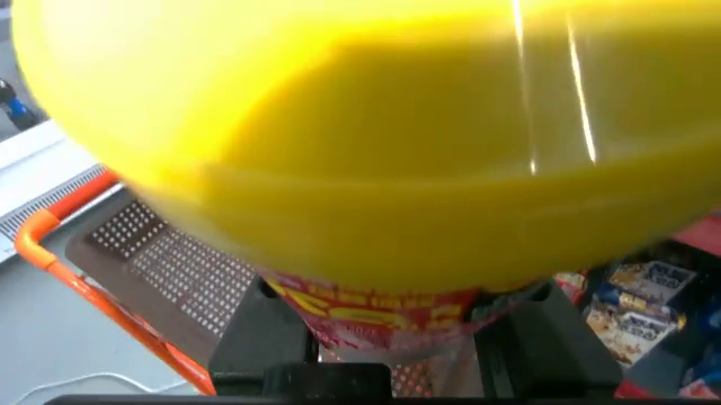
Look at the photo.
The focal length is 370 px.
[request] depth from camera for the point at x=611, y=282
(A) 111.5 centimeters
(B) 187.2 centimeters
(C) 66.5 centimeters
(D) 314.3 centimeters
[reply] C
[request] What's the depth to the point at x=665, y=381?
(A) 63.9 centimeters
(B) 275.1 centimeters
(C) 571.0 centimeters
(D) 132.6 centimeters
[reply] A
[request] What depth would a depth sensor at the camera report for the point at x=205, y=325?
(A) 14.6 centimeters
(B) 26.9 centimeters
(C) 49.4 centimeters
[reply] C
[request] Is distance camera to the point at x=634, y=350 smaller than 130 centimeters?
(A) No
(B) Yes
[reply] B
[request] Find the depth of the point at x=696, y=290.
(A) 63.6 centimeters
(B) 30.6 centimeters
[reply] A
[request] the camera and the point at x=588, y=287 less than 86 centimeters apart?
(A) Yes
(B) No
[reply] A
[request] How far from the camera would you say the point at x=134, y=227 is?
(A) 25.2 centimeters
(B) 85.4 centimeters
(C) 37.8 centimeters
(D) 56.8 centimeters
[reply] D
